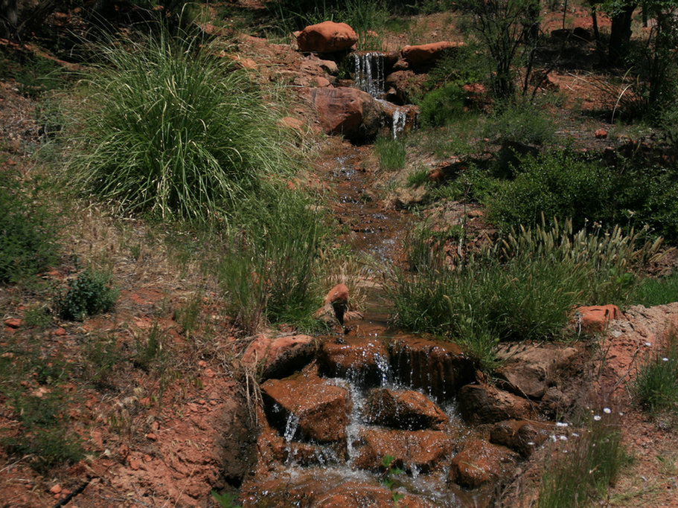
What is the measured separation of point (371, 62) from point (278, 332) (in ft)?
33.5

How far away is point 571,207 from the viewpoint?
25.1 ft

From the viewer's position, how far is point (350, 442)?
4.89 m

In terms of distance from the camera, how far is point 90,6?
1212cm

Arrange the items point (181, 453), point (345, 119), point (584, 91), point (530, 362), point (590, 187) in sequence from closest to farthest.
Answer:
1. point (181, 453)
2. point (530, 362)
3. point (590, 187)
4. point (345, 119)
5. point (584, 91)

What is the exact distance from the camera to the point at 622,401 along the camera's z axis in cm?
438

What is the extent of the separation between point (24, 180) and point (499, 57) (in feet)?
28.4

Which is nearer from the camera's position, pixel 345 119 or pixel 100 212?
pixel 100 212

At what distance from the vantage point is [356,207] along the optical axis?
9.55 m

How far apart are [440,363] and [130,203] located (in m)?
3.81

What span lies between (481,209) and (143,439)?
595cm

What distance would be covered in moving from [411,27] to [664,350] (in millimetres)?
14589

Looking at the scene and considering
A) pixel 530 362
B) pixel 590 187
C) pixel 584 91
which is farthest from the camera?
pixel 584 91

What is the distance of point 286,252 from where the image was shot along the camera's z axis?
5.73 meters

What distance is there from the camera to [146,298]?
5.31 metres

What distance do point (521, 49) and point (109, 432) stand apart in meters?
12.7

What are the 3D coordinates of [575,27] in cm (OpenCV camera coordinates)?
(685, -657, 1793)

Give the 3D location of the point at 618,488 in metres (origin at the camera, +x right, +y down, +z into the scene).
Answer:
(1.76, 1.48, 3.90)

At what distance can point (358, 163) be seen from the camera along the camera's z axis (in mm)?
11050

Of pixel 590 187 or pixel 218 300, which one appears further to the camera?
pixel 590 187

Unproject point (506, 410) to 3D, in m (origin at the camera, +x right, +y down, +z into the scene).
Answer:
(1.32, 1.23, 4.87)

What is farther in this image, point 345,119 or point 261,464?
point 345,119

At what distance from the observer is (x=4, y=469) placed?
357cm
